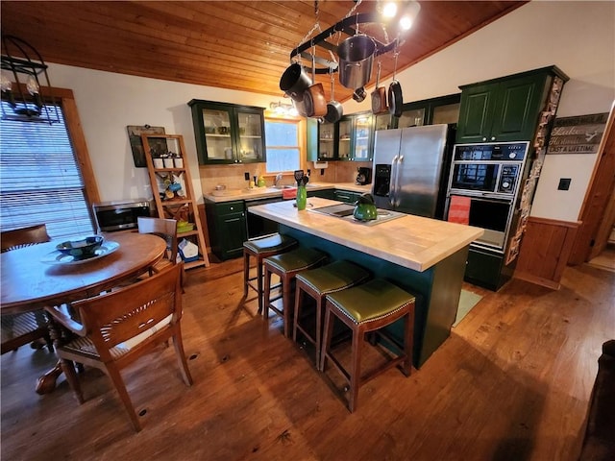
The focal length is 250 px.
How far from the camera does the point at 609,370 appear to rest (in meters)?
1.04

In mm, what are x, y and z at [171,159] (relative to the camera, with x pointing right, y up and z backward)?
(-1653, 859, -3010)

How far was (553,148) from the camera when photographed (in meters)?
2.54

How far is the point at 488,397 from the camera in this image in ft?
4.97

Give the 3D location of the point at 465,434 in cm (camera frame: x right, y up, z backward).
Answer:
(84, -108, -131)

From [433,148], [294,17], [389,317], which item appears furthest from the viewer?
[433,148]

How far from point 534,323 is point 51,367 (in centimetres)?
384

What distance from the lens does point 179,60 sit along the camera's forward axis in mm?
2701

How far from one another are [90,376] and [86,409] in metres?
0.28

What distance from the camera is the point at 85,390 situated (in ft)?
5.22

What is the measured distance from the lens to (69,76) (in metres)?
2.48

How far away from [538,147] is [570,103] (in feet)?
1.77

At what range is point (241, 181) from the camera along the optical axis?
12.6ft

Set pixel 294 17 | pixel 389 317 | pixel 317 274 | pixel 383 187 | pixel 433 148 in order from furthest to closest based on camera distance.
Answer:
pixel 383 187
pixel 433 148
pixel 294 17
pixel 317 274
pixel 389 317

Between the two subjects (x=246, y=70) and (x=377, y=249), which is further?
(x=246, y=70)

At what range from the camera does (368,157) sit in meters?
3.95

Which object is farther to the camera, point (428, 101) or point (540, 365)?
point (428, 101)

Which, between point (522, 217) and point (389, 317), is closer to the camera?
point (389, 317)

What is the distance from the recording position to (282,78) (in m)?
1.65

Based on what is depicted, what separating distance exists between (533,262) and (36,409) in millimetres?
4498

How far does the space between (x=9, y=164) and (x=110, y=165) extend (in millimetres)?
759

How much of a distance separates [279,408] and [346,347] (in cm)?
65

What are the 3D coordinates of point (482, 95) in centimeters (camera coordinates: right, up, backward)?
(176, 136, -248)
